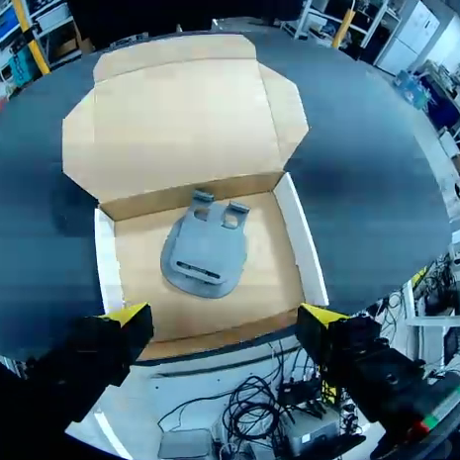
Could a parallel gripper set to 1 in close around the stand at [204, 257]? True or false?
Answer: false
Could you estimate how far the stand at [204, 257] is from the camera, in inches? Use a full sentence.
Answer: The camera depth at the stand at [204, 257] is 7.5 in.
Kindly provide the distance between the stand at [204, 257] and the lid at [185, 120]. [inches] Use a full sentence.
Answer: A straight line from the stand at [204, 257] to the lid at [185, 120] would be 5.5 in long.
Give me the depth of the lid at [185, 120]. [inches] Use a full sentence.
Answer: The lid at [185, 120] is at a depth of 7.4 in.
